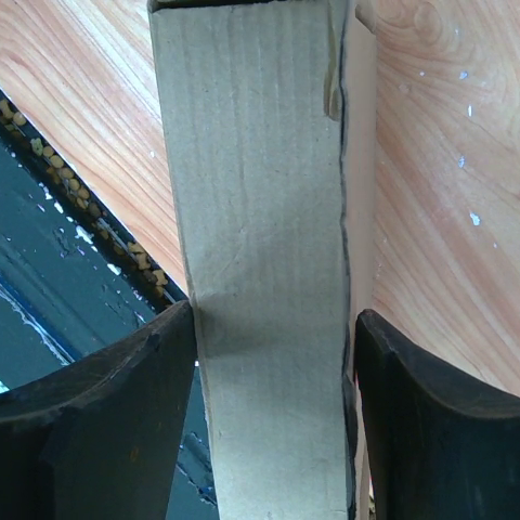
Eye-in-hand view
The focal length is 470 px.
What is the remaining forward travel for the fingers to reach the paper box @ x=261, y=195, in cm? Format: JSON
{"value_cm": 0.6}
